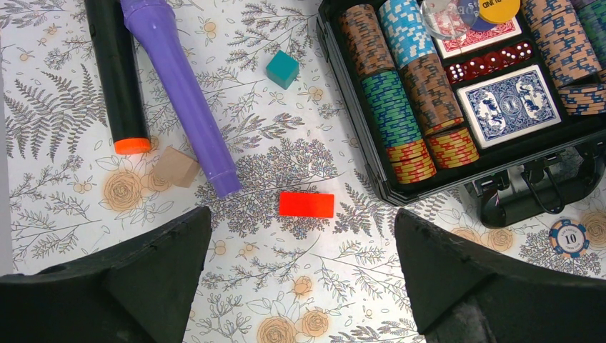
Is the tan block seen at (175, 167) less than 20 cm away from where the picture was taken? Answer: no
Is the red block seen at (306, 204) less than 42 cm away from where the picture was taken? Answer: yes
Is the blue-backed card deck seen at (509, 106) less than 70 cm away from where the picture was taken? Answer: yes
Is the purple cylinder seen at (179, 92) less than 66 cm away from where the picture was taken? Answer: yes
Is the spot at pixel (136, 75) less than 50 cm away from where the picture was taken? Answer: yes
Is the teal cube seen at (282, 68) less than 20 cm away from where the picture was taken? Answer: no
